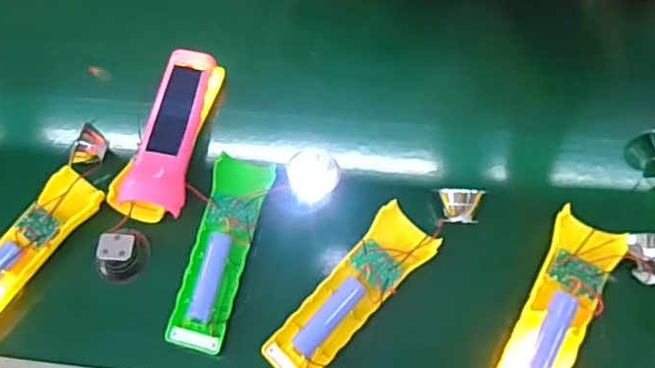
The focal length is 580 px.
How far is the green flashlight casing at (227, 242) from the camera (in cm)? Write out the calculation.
Edge pixels: (249, 160), (193, 351)
True size ≈ 15.7 cm
Size in the image = √((249 − 193)² + (351 − 160)²) = 199 px
Distance = focal length × true size / size in the image = 580 × 15.7 / 199 = 45.8 cm
